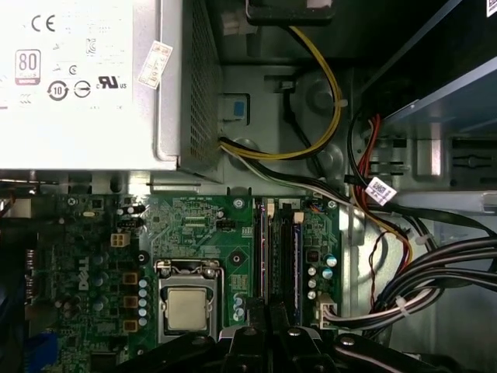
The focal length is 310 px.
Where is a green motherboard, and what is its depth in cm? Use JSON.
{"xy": [137, 271], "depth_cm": 23.7}
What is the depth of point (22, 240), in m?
0.197
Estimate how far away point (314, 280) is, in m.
0.228
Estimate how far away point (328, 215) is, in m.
0.240
